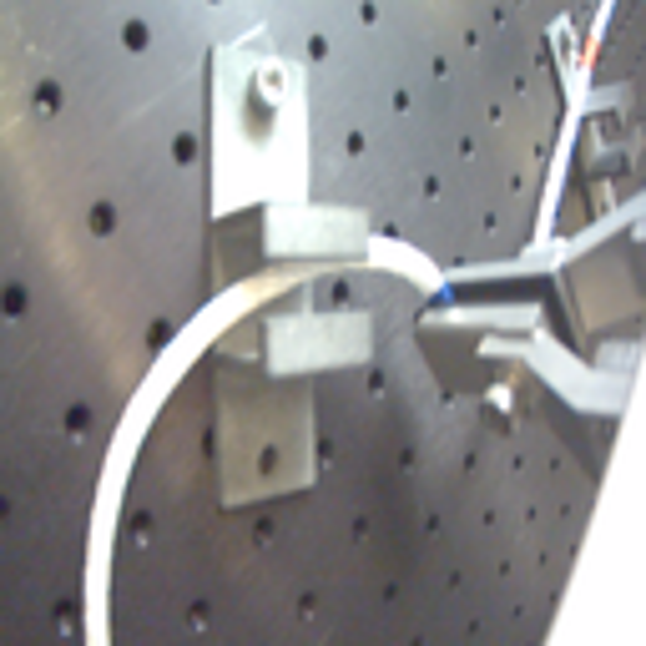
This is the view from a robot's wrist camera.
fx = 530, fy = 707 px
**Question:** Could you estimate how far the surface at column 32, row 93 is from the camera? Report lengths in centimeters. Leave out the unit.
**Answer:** 10.1

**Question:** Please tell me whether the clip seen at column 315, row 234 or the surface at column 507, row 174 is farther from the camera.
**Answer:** surface at column 507, row 174

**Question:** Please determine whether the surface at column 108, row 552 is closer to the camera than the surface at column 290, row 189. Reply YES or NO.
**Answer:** YES.

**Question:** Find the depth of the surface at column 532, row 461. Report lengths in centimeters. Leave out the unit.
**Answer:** 22.2

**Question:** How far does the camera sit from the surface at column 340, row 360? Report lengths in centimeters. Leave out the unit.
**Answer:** 11.8

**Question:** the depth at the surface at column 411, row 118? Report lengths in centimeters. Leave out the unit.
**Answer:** 17.3

